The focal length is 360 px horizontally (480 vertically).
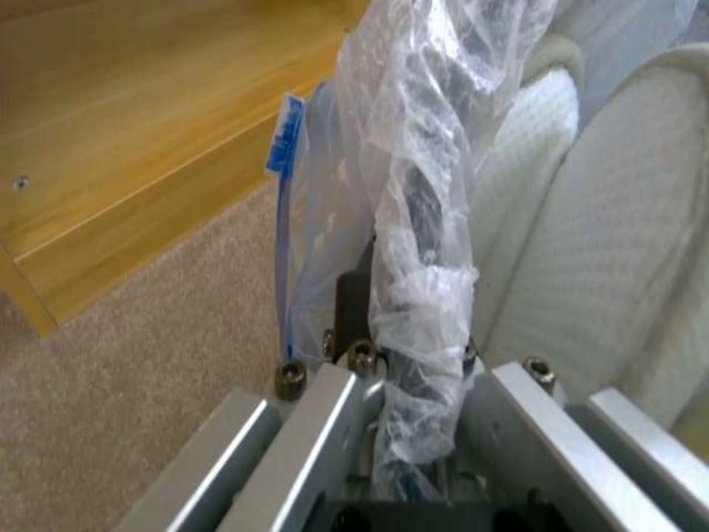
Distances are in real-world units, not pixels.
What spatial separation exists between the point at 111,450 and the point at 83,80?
1.077 feet

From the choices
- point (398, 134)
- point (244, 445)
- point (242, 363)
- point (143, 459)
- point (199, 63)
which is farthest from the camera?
point (199, 63)

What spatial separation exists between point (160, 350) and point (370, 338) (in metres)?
0.367

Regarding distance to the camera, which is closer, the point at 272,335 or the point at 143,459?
the point at 143,459

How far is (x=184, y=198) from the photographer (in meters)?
0.429

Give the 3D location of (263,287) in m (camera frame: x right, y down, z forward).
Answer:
(-0.116, 0.018, 0.461)

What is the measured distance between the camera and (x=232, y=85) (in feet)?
1.583

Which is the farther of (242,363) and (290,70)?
(290,70)

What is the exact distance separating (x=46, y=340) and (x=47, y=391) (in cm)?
4.6

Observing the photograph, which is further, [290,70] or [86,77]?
[290,70]

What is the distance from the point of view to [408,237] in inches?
4.04

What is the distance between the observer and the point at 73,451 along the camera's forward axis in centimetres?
34.1

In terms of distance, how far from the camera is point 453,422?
0.314ft

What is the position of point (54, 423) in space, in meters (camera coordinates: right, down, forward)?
(-0.293, 0.113, 0.348)

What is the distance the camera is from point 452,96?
10.8 centimetres

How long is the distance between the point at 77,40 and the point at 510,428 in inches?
23.64

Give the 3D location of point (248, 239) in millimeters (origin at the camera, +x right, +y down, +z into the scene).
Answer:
(-142, -30, 489)

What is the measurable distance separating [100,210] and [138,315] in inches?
3.96

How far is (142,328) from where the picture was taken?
1.332 feet

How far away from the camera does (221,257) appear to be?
467mm

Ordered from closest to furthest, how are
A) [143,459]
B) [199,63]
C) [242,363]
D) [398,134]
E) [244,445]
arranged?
1. [244,445]
2. [398,134]
3. [143,459]
4. [242,363]
5. [199,63]

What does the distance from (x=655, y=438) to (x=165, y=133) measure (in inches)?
18.49

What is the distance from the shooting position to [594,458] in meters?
0.068
